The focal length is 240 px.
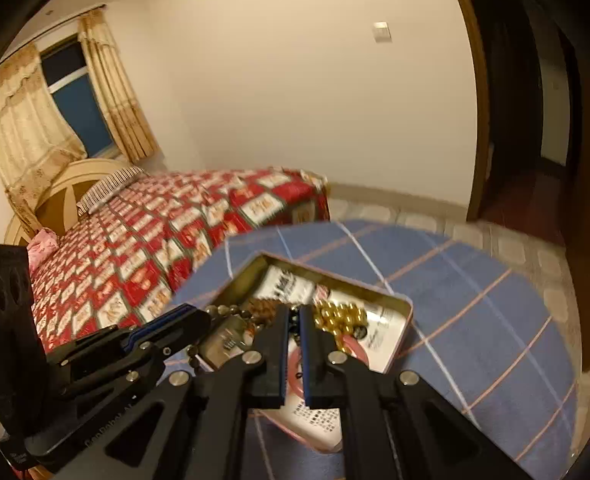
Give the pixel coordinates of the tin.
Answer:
[404,317]

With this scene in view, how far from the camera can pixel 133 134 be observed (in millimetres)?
1557

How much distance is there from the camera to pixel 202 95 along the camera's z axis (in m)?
1.647

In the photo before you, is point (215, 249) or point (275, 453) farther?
point (215, 249)

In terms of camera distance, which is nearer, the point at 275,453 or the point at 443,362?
the point at 275,453

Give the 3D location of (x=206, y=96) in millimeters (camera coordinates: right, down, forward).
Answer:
(-753, -1244, 1639)

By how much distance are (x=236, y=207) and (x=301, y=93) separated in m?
1.120

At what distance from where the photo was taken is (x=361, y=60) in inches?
35.88

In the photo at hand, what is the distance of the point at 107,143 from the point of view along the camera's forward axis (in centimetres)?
147.5

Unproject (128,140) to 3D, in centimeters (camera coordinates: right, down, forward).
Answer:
(-144.3, -89.9, 153.4)

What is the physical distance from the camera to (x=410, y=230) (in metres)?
0.310

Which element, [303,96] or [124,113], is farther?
[124,113]

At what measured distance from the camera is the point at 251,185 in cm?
59.4

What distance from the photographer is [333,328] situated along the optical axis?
21.5cm

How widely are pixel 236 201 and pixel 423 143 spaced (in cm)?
105.0

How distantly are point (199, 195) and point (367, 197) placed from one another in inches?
44.01

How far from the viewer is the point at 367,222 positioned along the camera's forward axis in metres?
0.353

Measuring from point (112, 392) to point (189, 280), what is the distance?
28.5 centimetres
